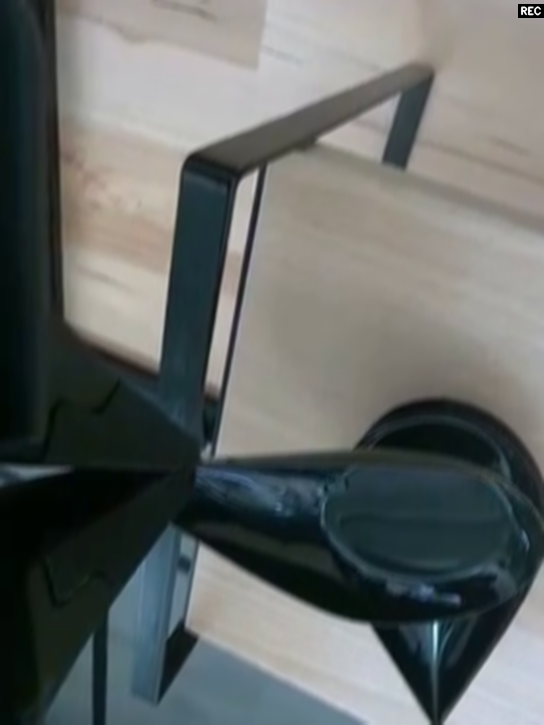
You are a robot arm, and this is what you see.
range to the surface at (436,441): 15 centimetres
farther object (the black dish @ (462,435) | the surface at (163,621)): The surface at (163,621)
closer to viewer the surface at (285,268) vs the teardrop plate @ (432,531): The teardrop plate @ (432,531)
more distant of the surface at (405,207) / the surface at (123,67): The surface at (123,67)
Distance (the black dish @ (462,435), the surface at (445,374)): 2 centimetres
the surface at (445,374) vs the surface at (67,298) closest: The surface at (445,374)
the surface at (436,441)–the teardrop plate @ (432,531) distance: 2 centimetres
